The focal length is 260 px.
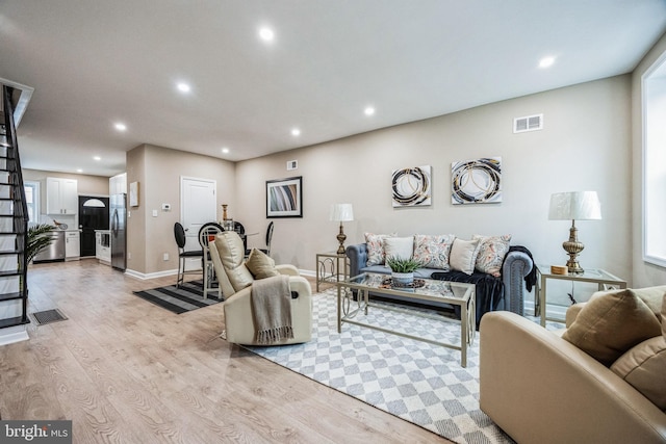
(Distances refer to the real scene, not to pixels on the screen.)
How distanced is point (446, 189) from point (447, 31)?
6.70ft

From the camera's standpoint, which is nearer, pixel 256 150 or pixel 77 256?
pixel 256 150

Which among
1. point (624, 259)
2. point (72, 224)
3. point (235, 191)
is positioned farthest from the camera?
point (72, 224)

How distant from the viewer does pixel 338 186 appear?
15.6 ft

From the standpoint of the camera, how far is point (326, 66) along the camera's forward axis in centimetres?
256

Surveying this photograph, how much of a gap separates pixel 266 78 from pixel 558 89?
10.7 feet

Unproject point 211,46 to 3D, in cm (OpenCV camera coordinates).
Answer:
(-103, -150, 226)

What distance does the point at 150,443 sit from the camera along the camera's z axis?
4.34 feet

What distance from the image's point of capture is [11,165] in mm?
2930

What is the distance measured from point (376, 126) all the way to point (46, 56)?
3736 millimetres

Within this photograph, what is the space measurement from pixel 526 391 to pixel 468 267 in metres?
1.94

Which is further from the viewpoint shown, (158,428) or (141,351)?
(141,351)

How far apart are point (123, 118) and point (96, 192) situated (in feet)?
20.3

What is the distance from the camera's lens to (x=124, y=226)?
5.66m

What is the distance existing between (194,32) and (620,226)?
442cm

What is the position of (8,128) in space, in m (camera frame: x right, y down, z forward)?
(-3.78, -1.09, 3.08)

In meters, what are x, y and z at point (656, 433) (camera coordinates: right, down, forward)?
(0.95, 0.62, 0.78)

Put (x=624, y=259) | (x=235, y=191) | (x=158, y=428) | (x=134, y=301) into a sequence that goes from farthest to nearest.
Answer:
(x=235, y=191), (x=134, y=301), (x=624, y=259), (x=158, y=428)

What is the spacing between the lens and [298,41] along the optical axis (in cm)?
220

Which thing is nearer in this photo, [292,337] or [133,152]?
[292,337]

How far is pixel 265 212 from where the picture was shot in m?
5.88

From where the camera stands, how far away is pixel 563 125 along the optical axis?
2994mm

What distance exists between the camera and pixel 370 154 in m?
4.41
